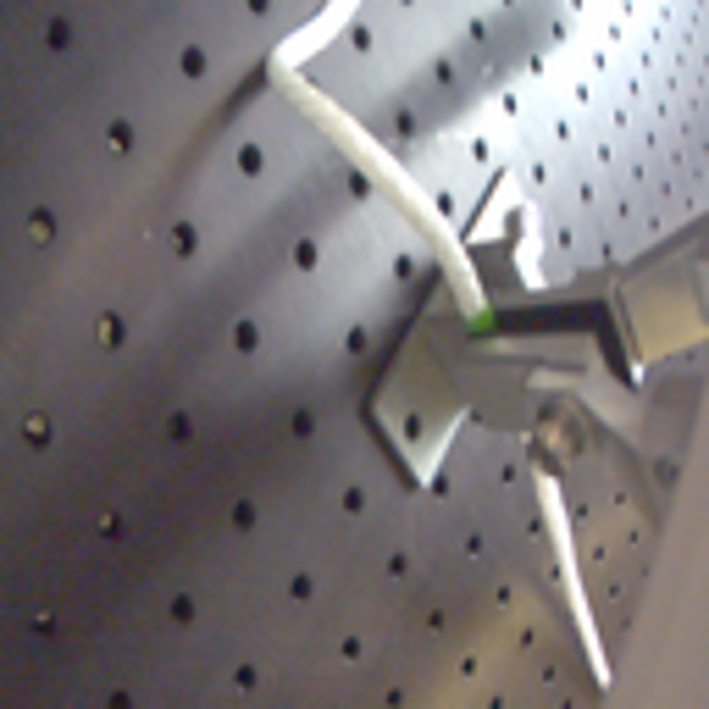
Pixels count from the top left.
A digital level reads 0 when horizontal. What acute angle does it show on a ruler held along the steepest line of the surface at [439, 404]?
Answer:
2°
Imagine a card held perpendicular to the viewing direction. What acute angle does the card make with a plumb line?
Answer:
55°
